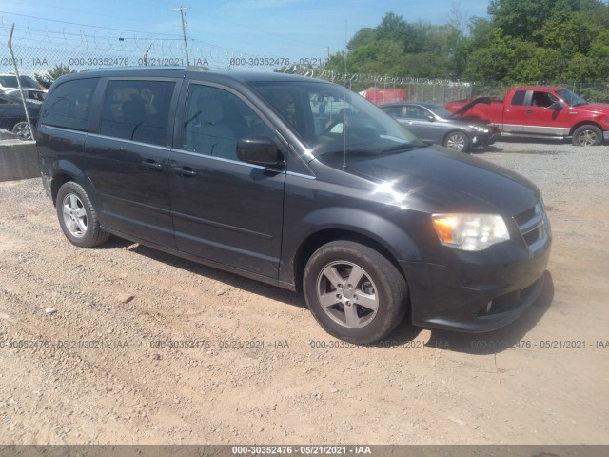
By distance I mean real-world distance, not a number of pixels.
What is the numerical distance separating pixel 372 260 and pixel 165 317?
5.83ft

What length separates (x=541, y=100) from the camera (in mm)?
16781

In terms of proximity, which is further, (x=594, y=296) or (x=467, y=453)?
(x=594, y=296)

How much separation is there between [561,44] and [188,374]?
41231 millimetres

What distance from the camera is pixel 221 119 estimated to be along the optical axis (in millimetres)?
4359

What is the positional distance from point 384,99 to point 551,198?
15.5 m

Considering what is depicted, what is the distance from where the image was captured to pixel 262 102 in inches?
162

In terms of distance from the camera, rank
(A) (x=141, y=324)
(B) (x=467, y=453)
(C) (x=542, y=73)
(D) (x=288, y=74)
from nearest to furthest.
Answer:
(B) (x=467, y=453) < (A) (x=141, y=324) < (D) (x=288, y=74) < (C) (x=542, y=73)

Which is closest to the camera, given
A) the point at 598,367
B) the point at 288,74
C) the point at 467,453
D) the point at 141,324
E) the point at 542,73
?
the point at 467,453

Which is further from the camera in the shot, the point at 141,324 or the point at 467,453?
the point at 141,324

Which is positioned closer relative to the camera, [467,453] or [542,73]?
[467,453]

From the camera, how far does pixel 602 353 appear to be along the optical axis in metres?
3.67

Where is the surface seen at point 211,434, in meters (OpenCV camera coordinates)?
(-0.50, 1.11, 2.90)

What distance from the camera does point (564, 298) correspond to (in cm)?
447

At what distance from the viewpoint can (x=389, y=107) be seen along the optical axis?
15.3 meters

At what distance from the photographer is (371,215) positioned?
11.7 ft

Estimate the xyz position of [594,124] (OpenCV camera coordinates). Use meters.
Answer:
(8.53, -3.07, 15.84)

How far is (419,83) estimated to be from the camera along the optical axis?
24.1 m

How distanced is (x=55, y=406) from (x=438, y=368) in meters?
2.36

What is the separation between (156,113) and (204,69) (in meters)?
0.59

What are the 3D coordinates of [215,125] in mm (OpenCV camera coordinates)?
(-724, -840, 4379)

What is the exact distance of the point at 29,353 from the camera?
12.2ft

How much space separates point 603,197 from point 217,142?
647cm
